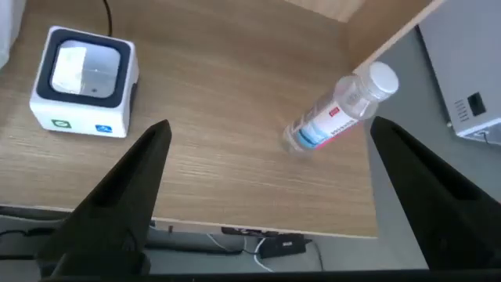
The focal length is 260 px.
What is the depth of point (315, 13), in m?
0.62
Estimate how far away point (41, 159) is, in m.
0.32
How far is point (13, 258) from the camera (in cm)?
80.1
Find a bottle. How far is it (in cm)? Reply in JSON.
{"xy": [347, 106], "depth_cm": 30.2}
